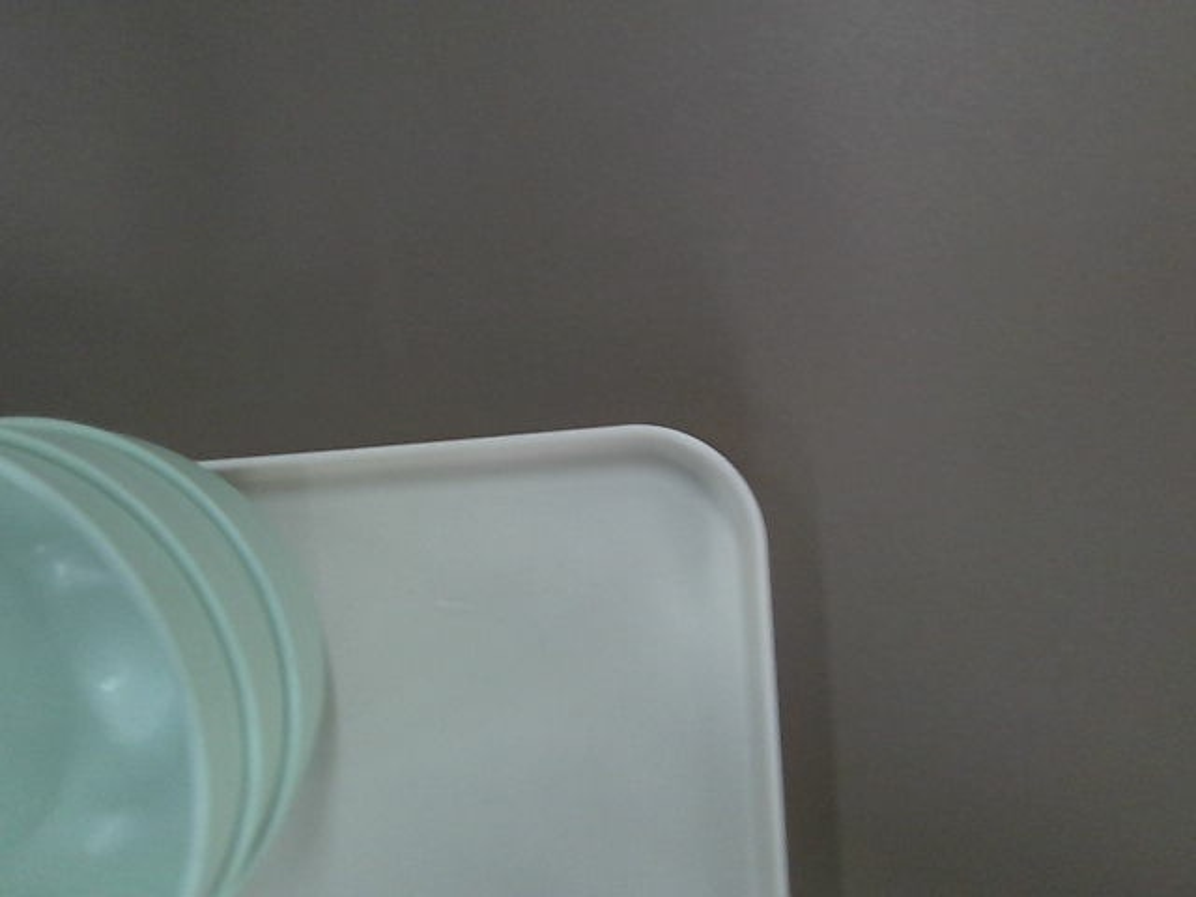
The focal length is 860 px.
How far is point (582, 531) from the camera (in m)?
0.245
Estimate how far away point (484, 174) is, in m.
0.246
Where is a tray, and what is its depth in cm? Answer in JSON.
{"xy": [550, 724], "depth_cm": 24.9}
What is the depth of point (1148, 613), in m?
0.231
